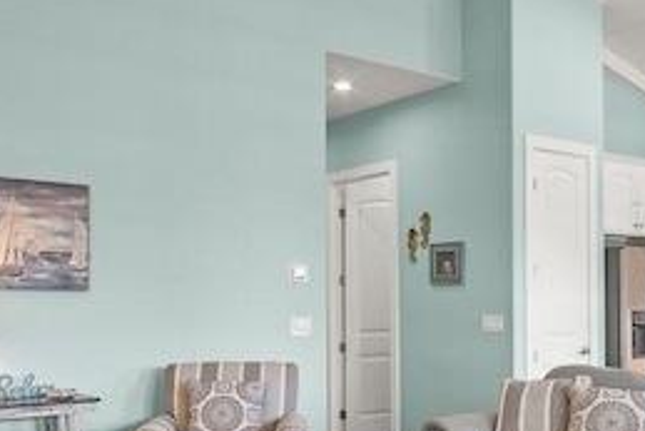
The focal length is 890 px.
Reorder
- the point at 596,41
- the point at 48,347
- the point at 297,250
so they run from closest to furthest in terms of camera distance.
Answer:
1. the point at 48,347
2. the point at 297,250
3. the point at 596,41

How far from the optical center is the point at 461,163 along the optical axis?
638cm

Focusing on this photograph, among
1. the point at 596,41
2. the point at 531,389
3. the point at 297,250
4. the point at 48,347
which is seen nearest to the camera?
the point at 531,389

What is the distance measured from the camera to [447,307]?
643 centimetres

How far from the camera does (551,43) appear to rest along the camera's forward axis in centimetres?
627

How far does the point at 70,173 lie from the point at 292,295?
152 cm

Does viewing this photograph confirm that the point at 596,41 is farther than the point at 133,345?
Yes

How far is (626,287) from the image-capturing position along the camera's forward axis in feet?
21.6

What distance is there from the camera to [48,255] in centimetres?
474

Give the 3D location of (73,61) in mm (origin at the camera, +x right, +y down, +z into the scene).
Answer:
(-1310, -808, 4933)

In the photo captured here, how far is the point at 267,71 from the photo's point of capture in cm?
558

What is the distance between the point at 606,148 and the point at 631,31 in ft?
3.60

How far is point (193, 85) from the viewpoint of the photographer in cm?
530

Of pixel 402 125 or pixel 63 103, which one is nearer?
pixel 63 103

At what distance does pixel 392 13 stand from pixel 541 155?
1.41 m

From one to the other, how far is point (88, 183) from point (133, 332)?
847 mm

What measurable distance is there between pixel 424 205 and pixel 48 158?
290 centimetres

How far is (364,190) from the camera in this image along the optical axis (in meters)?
7.42

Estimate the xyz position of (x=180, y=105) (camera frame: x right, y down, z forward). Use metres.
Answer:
(-0.80, -0.62, 5.25)

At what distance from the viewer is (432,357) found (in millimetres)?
6522

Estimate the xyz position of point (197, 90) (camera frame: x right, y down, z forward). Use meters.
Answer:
(-0.71, -0.71, 5.32)

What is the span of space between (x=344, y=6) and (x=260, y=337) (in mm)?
2220
